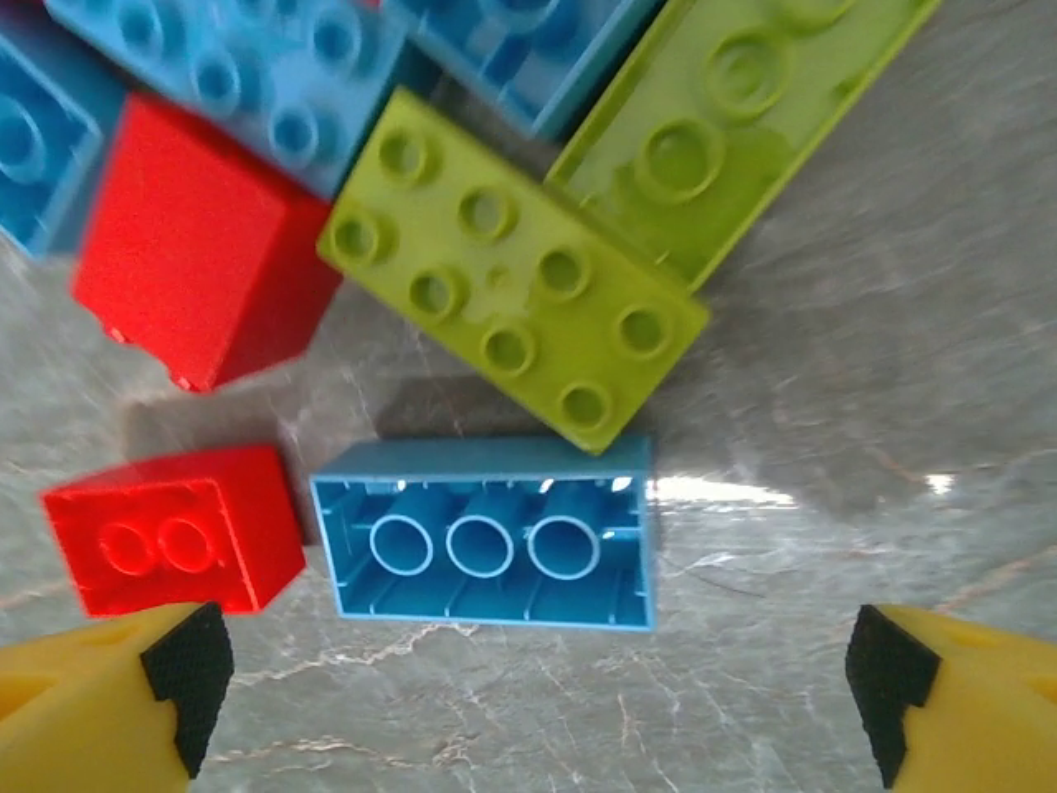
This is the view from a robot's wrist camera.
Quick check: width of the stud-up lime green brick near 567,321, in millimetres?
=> 32 millimetres
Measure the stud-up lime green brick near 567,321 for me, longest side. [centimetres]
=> 6 centimetres
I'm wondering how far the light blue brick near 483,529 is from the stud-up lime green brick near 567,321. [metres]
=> 0.04 metres
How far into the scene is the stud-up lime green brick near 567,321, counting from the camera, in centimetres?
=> 11 centimetres
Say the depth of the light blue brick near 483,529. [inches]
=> 5 inches
